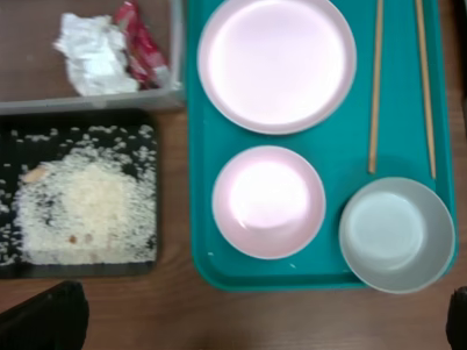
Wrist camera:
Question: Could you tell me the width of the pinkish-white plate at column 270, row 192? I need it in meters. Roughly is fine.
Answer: About 0.12 meters, judging by the image.

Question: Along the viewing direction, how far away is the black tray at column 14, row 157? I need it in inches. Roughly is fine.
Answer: Roughly 18 inches.

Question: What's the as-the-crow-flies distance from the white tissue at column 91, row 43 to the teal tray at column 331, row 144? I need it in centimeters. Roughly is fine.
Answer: The distance is about 30 centimeters.

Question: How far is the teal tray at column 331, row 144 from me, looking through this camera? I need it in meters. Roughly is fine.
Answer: Roughly 0.45 meters.

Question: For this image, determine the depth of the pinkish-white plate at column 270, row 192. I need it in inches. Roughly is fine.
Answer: I'd say 17 inches.

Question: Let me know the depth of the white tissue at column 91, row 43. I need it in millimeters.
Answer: I'd say 427 millimeters.

